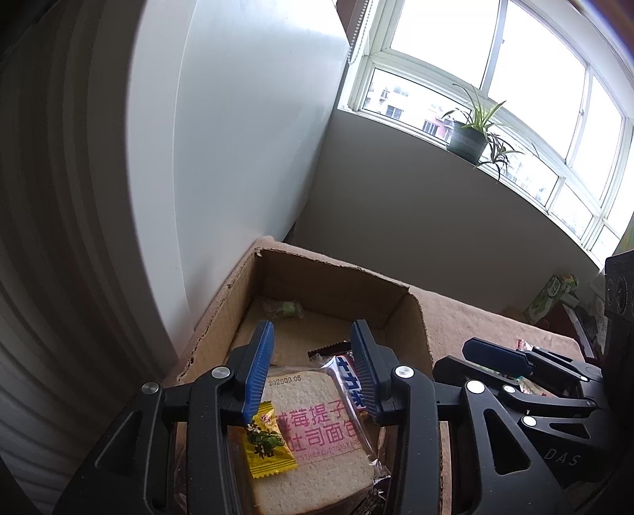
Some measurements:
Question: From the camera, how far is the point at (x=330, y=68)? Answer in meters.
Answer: 0.385 m.

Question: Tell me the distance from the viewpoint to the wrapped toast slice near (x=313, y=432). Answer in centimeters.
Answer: About 12.9 cm.

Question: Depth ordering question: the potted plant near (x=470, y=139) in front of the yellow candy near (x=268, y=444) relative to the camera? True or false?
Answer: False

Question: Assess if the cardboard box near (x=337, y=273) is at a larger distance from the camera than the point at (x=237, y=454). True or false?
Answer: True

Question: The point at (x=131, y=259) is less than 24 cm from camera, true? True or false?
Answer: True

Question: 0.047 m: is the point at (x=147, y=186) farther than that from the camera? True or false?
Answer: True

